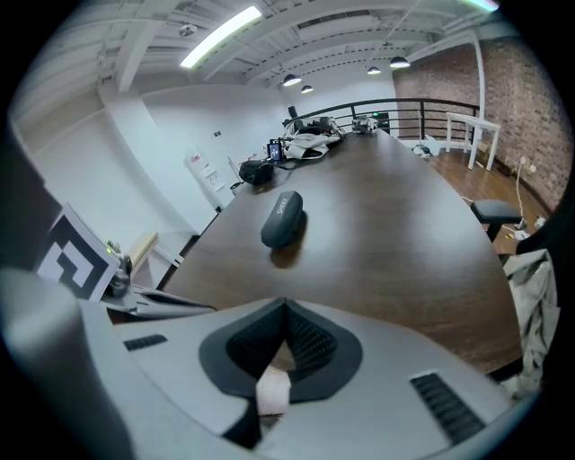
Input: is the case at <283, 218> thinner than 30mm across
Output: Nope.
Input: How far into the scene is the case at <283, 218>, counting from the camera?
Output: Approx. 0.262m.
